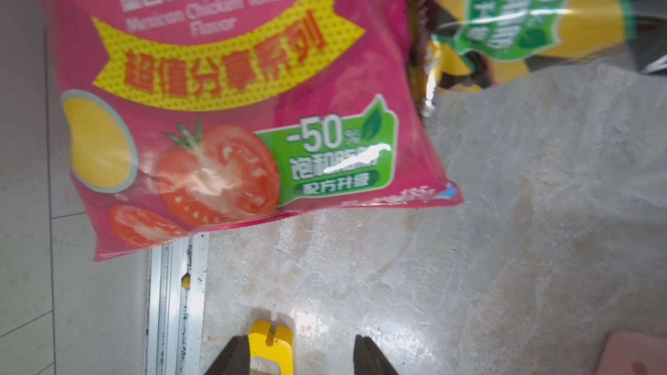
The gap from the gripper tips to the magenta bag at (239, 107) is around 9.0 cm.
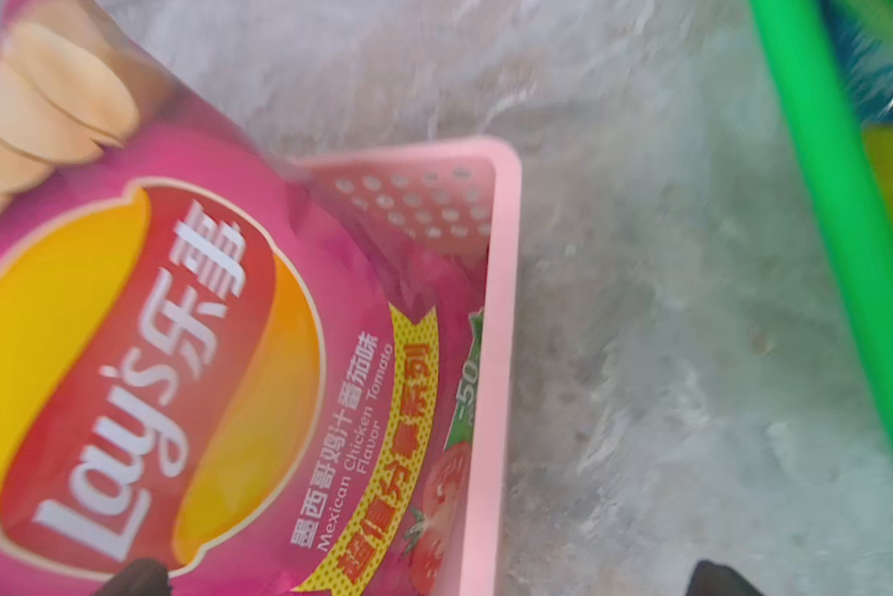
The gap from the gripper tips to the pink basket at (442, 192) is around 16.3 cm.
